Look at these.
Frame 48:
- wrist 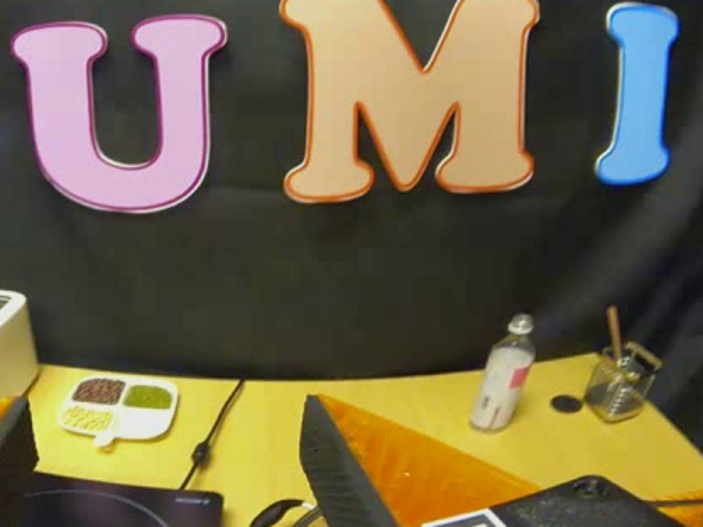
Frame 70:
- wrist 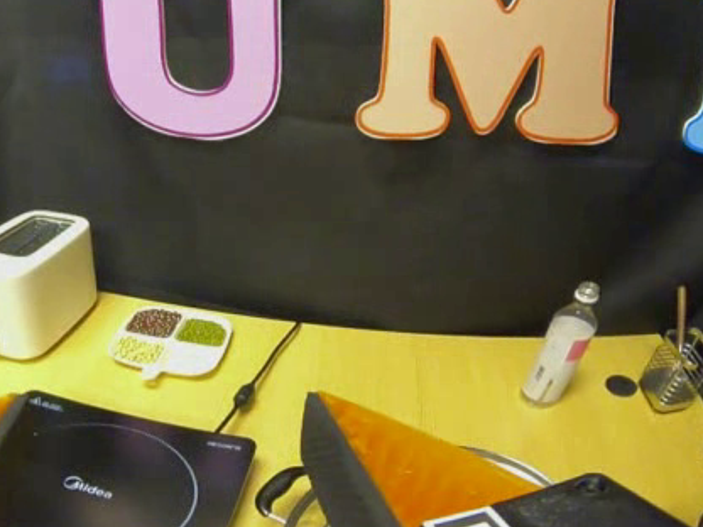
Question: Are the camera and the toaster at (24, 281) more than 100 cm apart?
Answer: no

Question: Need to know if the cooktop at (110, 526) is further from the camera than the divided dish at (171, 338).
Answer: no

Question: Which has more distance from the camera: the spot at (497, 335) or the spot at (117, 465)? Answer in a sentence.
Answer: In terms of distance to the camera, between the spot at (117, 465) and the spot at (497, 335) the larger belongs to the spot at (497, 335).

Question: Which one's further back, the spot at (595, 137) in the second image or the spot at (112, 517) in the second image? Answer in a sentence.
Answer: Of the spot at (595, 137) in the second image and the spot at (112, 517) in the second image, the camera is farther from the spot at (595, 137) in the second image.

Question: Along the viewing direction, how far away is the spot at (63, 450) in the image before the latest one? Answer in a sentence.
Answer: The distance from the camera to the spot at (63, 450) in the image before the latest one comes out to 59.2 cm.

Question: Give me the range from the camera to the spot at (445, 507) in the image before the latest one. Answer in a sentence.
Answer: Measured from the camera, the spot at (445, 507) in the image before the latest one is 10.6 cm away.

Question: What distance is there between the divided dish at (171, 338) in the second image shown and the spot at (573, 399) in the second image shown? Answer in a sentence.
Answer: A string stretched from the divided dish at (171, 338) in the second image shown to the spot at (573, 399) in the second image shown would measure 58.0 cm.

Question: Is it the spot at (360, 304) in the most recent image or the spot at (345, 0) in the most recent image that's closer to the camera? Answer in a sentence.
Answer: Looking at the spot at (360, 304) in the most recent image and the spot at (345, 0) in the most recent image, what sits nearer the lens is the spot at (345, 0) in the most recent image.

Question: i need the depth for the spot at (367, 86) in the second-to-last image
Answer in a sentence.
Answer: By my estimate, the spot at (367, 86) in the second-to-last image is 67.0 cm from the camera.

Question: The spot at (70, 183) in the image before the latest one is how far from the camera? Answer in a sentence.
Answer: In camera coordinates, the spot at (70, 183) in the image before the latest one has a depth of 66.6 cm.

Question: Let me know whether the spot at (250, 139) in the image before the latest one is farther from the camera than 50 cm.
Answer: yes

